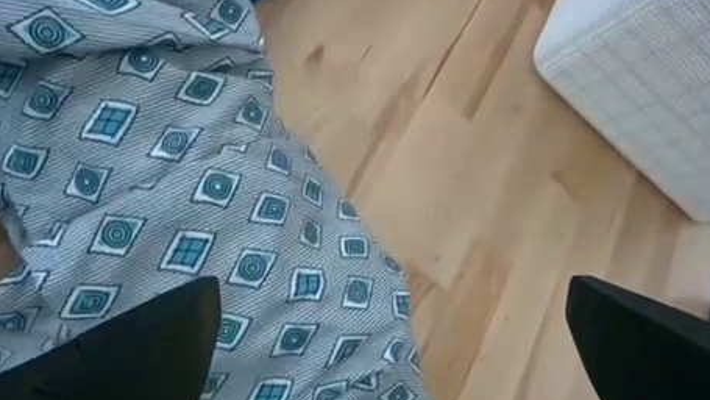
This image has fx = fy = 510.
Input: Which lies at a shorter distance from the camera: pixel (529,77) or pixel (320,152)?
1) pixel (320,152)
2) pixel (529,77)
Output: 1
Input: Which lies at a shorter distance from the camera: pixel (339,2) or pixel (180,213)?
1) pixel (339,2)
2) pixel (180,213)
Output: 2
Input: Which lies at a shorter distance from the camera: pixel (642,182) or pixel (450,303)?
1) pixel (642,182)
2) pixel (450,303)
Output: 2
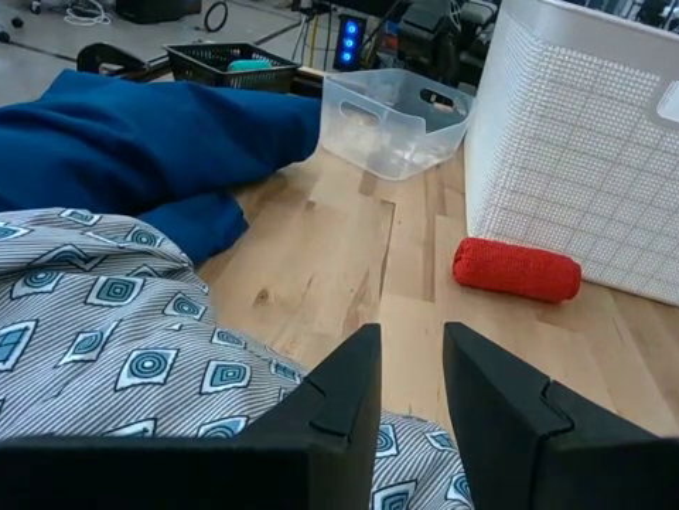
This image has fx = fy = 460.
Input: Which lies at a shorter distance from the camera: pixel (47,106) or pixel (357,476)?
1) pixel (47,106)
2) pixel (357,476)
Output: 2
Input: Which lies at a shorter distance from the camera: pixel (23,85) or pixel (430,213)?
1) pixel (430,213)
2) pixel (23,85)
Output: 1
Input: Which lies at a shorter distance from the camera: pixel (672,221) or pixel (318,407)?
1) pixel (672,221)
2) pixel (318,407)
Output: 2
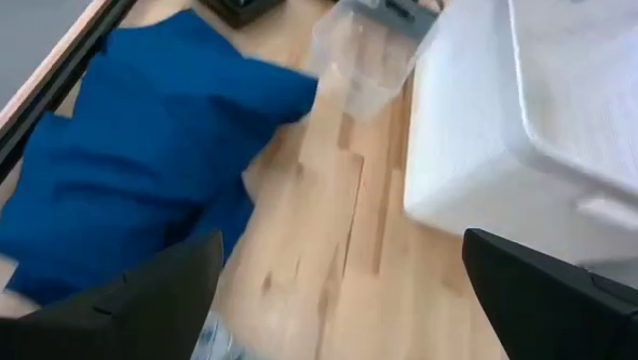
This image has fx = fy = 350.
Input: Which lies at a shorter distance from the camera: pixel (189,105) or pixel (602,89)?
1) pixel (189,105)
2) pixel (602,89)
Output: 1
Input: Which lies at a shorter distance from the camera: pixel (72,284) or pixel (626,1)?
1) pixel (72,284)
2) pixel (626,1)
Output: 1
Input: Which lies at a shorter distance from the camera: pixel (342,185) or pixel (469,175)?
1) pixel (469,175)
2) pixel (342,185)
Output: 1
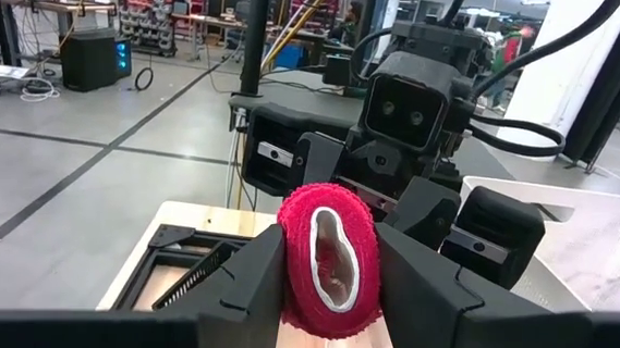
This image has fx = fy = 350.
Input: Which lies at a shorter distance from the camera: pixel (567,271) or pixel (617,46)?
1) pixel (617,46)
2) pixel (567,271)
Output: 2
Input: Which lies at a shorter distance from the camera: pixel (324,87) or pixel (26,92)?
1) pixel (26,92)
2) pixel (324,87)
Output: 2
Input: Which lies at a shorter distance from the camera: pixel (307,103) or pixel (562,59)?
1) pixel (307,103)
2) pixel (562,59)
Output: 1
